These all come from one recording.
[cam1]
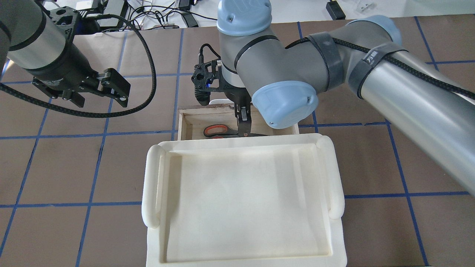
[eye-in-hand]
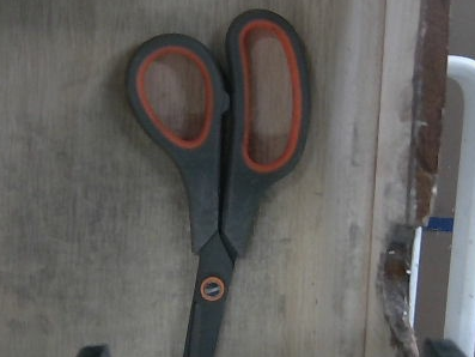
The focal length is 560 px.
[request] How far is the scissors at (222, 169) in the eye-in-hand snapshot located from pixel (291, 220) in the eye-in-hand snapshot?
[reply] Roughly 4.0 centimetres.
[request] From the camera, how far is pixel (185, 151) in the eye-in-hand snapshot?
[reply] Roughly 23.2 centimetres.
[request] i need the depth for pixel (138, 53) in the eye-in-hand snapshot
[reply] Roughly 22.8 centimetres.
